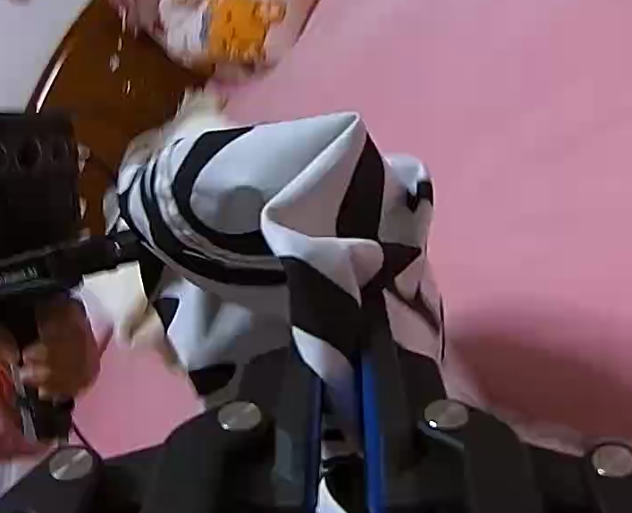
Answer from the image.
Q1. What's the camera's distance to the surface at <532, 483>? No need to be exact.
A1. ~0.07 m

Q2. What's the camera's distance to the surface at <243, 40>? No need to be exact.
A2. ~1.21 m

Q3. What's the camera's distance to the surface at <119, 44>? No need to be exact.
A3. ~1.56 m

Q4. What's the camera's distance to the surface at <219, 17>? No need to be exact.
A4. ~1.21 m

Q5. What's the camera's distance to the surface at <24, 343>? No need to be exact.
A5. ~0.30 m

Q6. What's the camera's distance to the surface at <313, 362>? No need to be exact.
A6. ~0.10 m

